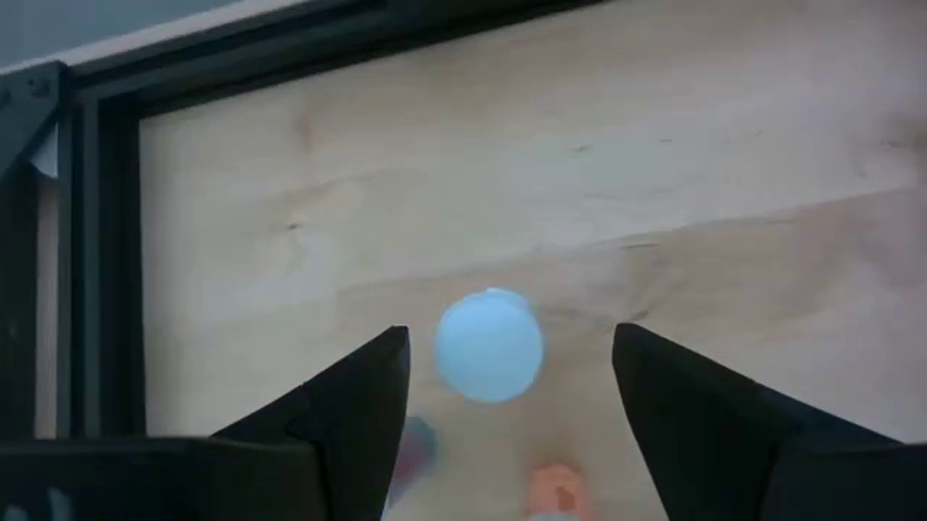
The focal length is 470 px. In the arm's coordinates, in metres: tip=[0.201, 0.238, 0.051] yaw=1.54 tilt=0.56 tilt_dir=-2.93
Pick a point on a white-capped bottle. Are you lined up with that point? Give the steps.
White-capped bottle: at (491, 345)
Where the gripper would land: (511, 346)
Gap right in the picture ≈ -0.005 m
Gap up in the picture ≈ 0.001 m
Picture right, in the arm's axes = (cos(yaw), sin(yaw)) = (cos(1.54), sin(1.54)) = (0.031, 1.000)
Picture up, in the arm's axes = (-sin(yaw), cos(yaw)) = (-1.000, 0.031)
Move = gap right × picture right + gap up × picture up = -0.005 × (0.031, 1.000) + 0.001 × (-1.000, 0.031) = (-0.001, -0.005) m
Target = tip + move = (0.201, 0.238) + (-0.001, -0.005) = (0.200, 0.233) m
Distance to move = √((-0.001)² + (-0.005)²) = 0.005 m
Lined up (within 0.02 m)? 0.005 < 0.02, so yes
